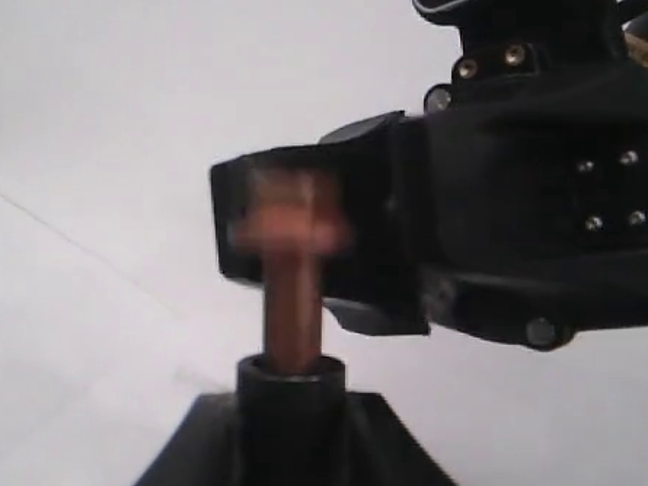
1. Camera distance of the point at x=245, y=441? (in cm)
The photo places the point at x=245, y=441 at a depth of 10.5 centimetres.
2. Camera distance of the point at x=98, y=99? (in cm)
The photo places the point at x=98, y=99 at a depth of 69.6 centimetres.
3. Camera distance of the point at x=574, y=191? (in cm)
The photo places the point at x=574, y=191 at a depth of 14.6 centimetres.
4. Camera distance of the point at x=176, y=448? (in cm)
The photo places the point at x=176, y=448 at a depth of 9.4 centimetres.
5. Camera distance of the point at x=26, y=88? (in cm)
The photo places the point at x=26, y=88 at a depth of 71.3 centimetres.
6. Camera distance of the point at x=634, y=162? (in cm)
The photo places the point at x=634, y=162 at a depth of 14.3 centimetres.
